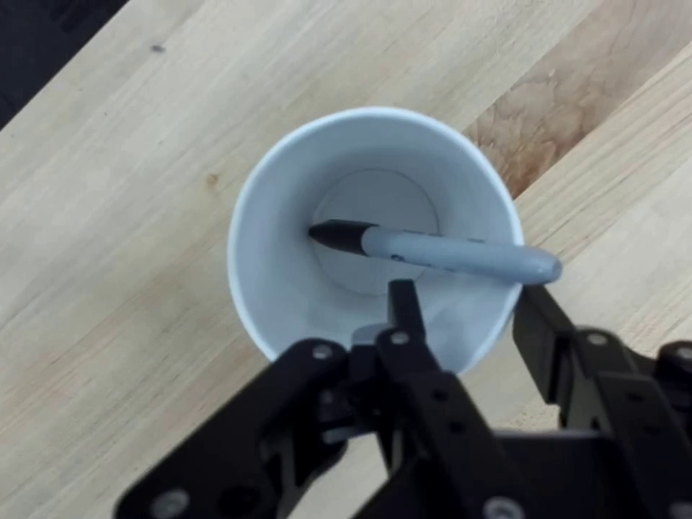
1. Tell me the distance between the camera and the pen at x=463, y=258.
154 millimeters.
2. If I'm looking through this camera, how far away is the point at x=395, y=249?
184 millimeters.
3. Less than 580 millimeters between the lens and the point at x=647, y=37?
Yes.
